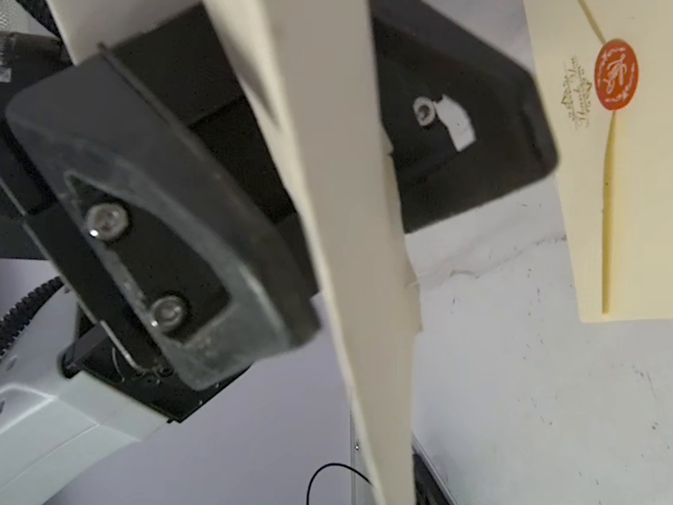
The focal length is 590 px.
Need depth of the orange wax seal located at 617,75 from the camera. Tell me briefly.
About 26.2 cm from the camera.
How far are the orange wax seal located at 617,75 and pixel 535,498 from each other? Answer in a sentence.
It comes to 26.1 cm.
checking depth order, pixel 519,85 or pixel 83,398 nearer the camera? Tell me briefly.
Closer: pixel 519,85
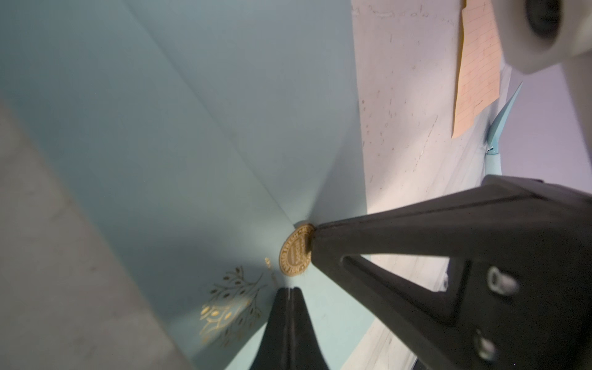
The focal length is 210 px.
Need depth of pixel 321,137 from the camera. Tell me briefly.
About 9.5 cm from the camera.
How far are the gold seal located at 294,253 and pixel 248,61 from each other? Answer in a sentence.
It comes to 7.6 cm.
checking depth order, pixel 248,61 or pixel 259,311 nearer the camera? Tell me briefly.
Closer: pixel 248,61
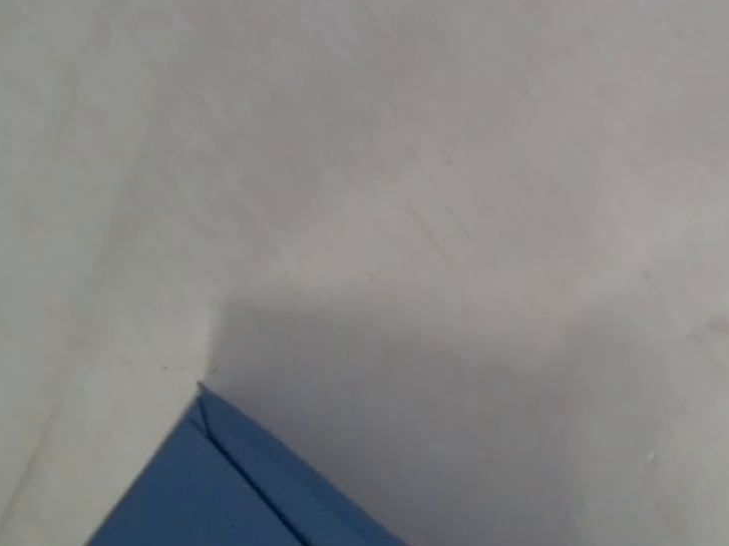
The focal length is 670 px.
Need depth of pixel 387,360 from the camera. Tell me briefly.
About 16.4 cm from the camera.
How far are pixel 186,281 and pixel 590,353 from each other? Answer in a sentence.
It comes to 9.8 cm.
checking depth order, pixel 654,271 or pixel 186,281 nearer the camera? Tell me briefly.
Closer: pixel 654,271
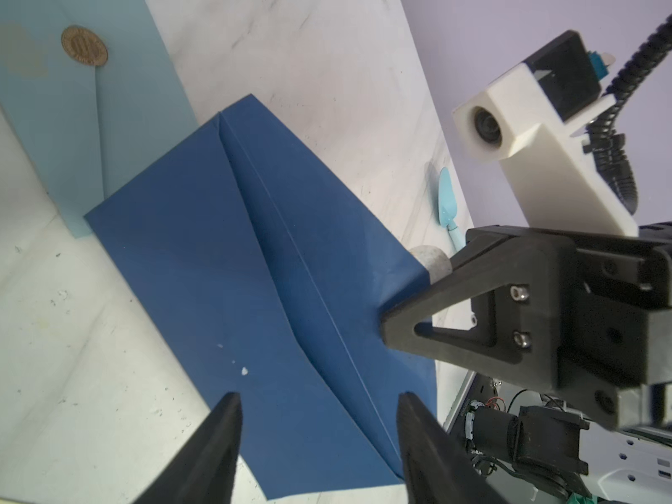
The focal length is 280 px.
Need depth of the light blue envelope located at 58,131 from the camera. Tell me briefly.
About 17.4 cm from the camera.
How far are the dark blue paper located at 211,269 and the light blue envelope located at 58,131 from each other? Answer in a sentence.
It comes to 14.1 cm.
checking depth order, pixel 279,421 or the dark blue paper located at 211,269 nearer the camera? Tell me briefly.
Closer: the dark blue paper located at 211,269
